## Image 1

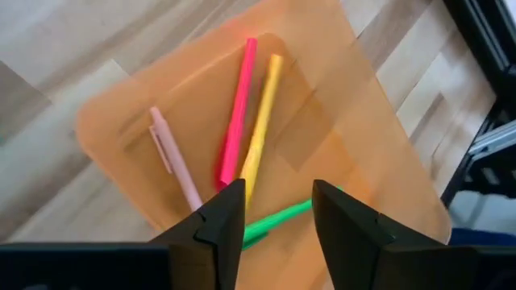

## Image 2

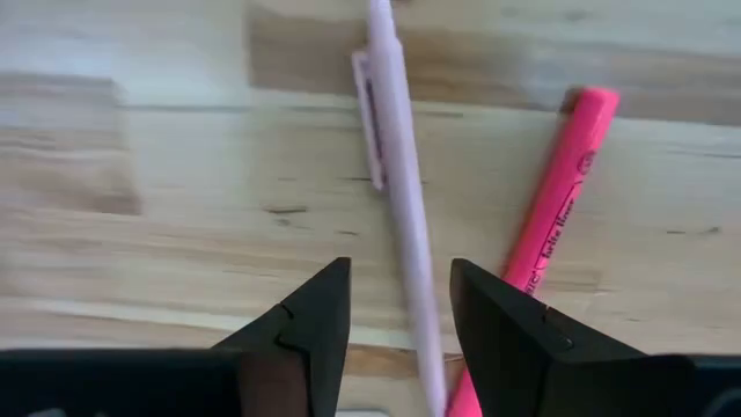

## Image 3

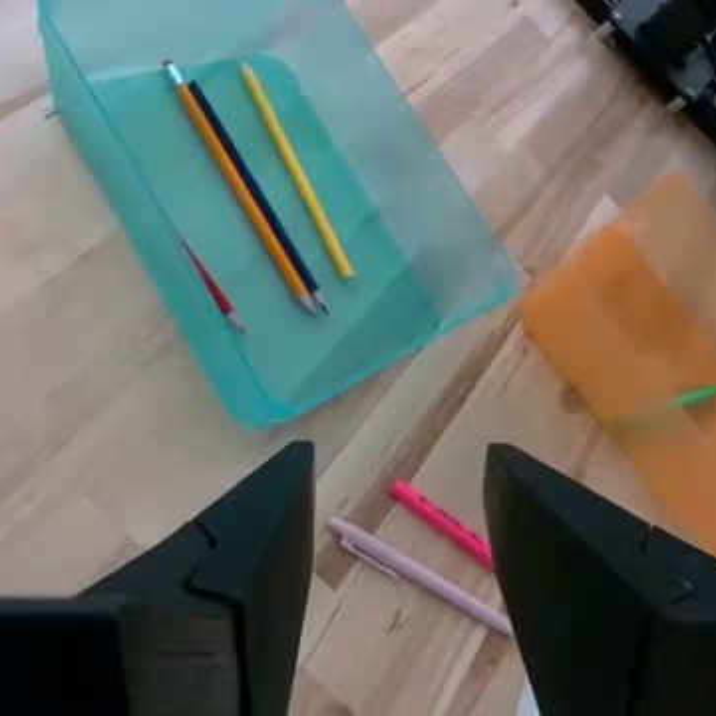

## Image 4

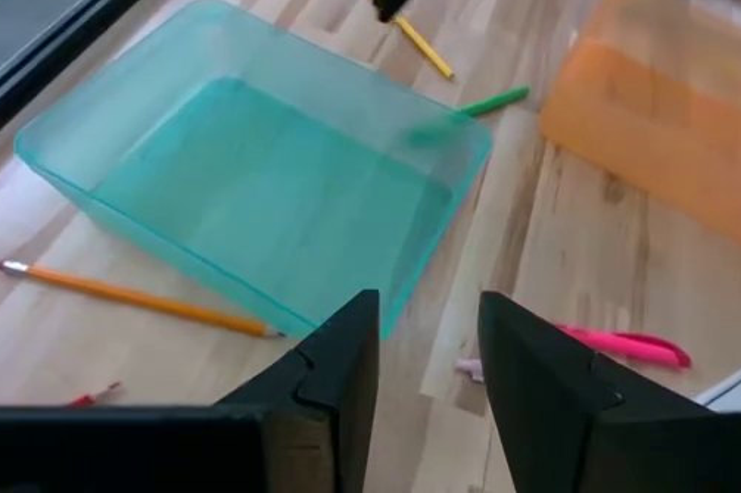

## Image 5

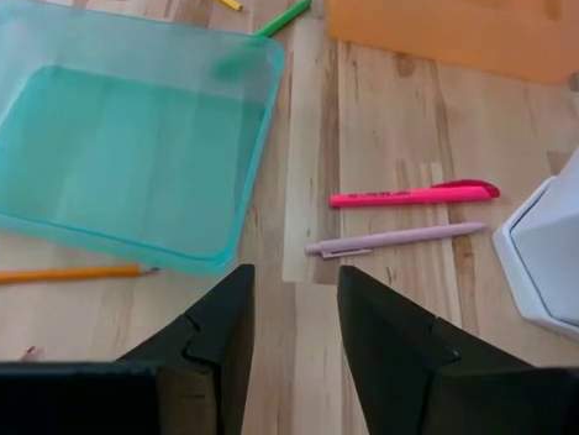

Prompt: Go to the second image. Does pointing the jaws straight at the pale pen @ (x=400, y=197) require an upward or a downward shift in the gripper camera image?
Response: Up

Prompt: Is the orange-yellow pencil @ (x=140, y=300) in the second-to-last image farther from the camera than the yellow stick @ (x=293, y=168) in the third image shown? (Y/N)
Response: N

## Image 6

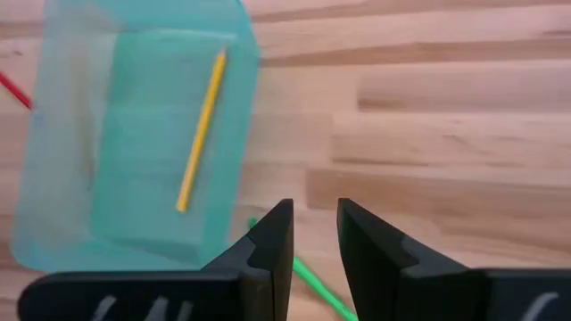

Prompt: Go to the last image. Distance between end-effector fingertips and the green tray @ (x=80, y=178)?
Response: 33.3 cm

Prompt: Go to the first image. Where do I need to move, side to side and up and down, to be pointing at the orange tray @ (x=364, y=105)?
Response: 10.1 cm right, then 0.2 cm up

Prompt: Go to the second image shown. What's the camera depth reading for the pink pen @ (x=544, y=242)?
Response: 11.3 cm

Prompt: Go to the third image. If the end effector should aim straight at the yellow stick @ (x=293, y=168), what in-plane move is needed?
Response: 5.1 cm left, then 3.1 cm up

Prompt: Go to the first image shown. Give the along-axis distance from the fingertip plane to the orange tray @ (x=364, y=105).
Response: 18.3 cm

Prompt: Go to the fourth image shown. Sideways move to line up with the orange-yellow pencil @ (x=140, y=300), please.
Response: 17.5 cm left

